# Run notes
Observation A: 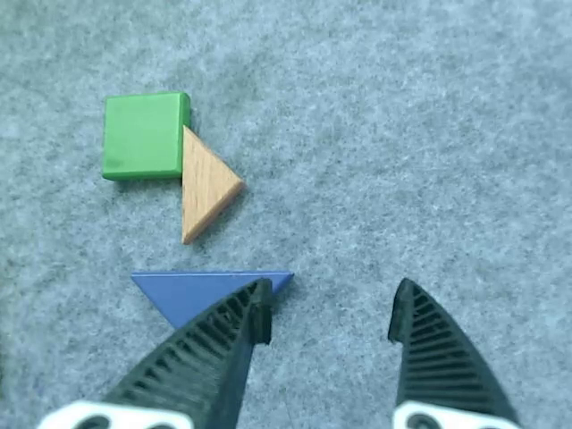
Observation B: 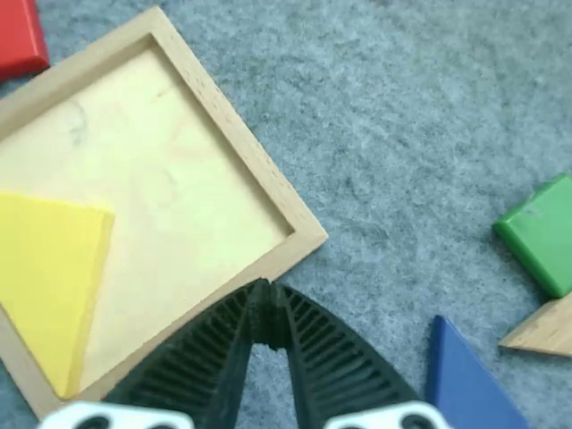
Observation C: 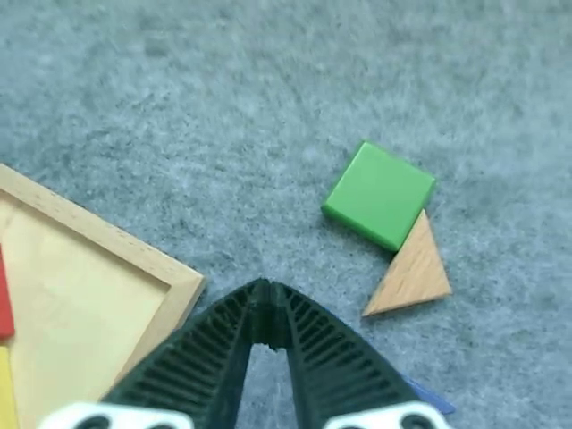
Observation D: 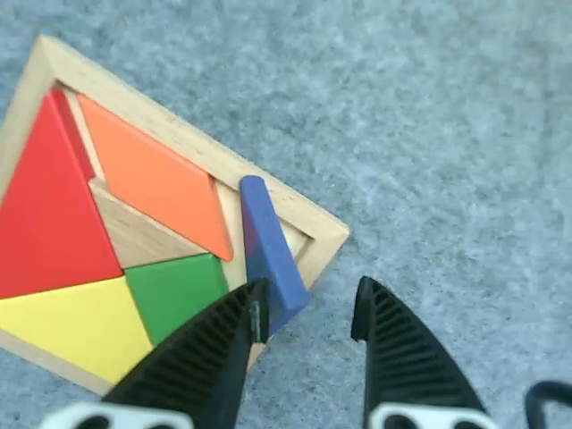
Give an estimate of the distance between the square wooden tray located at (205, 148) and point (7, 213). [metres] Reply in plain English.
Somewhere around 0.077 meters.
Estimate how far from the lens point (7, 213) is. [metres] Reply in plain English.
It's roughly 0.146 meters from the lens.
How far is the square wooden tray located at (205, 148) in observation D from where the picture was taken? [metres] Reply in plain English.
I'd say 0.138 meters.
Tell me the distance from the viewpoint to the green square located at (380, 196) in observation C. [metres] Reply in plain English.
Somewhere near 0.164 meters.
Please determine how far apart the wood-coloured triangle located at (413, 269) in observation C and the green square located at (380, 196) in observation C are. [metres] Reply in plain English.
I'd say 0.032 meters.
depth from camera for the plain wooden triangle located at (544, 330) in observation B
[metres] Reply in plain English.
0.148 meters.
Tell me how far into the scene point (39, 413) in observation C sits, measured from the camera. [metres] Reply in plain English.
About 0.155 meters.
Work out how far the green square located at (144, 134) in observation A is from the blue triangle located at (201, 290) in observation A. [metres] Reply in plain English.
Just about 0.068 meters.
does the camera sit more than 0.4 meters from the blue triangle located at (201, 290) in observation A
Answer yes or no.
No
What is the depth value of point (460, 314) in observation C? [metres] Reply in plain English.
0.160 meters or so.
